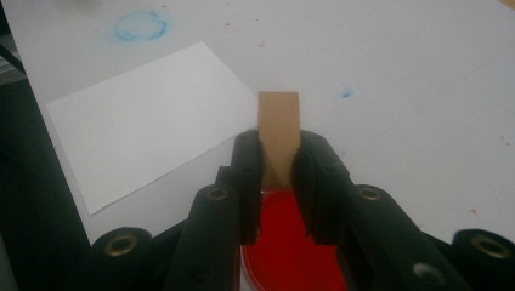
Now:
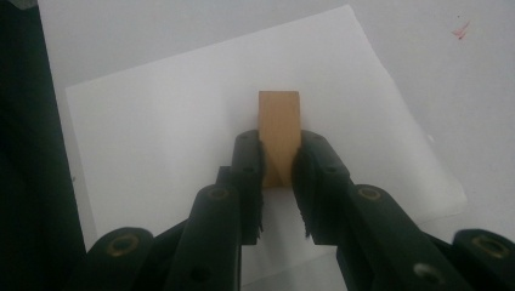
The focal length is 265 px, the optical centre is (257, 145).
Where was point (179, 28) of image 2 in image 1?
[110, 66]
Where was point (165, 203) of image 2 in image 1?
[112, 147]
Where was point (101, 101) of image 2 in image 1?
[68, 107]
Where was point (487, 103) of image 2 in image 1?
[280, 71]
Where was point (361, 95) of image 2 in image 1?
[215, 78]
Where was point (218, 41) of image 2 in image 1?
[133, 68]
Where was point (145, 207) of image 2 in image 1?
[100, 152]
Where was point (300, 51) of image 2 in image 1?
[179, 65]
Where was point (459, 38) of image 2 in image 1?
[261, 46]
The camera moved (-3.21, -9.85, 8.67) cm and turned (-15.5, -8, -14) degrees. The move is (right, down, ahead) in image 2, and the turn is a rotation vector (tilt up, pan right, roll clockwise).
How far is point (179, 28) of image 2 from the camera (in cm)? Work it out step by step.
Match in image 1: (110, 66)
Lens distortion: small
With the camera's turn undone = (110, 66) rotated by (15.5, 8, 14) degrees = (172, -46)
Parallax in y = -46 - 28 = -74 px
Pixels from centre = -46 - 145 = -191 px
Depth = (focal length * move down - pixels from centre * move ahead) / parallax = (265 * (-9.85) - (-191) * 8.67) / (-74) = (-2610.25 - (-1655.97)) / (-74) = -954.28 / (-74) = 12.9 cm
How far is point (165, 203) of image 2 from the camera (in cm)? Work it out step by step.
Match in image 1: (112, 147)
Lens distortion: small
With the camera's turn undone = (112, 147) rotated by (15.5, 8, 14) degrees = (163, 46)
Parallax in y = 46 - 203 = -157 px
Pixels from centre = 46 - 145 = -99 px
Depth = (focal length * move down - pixels from centre * move ahead) / parallax = (265 * (-9.85) - (-99) * 8.67) / (-157) = (-2610.25 - (-858.33)) / (-157) = -1751.92 / (-157) = 11.2 cm
